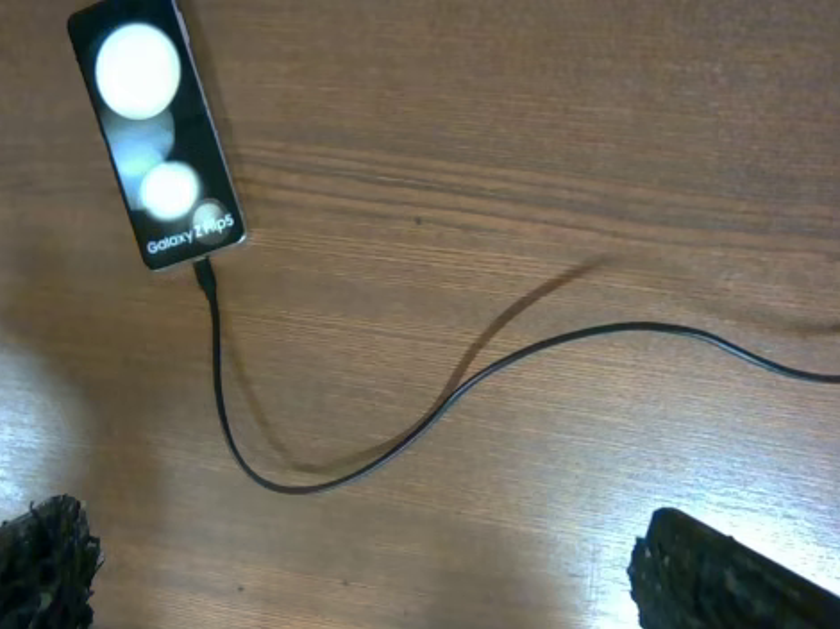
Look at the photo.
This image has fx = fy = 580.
the phone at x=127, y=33 left-right relation to gripper: left
the phone forward distance from tips along the tool axis (inches): 12.5
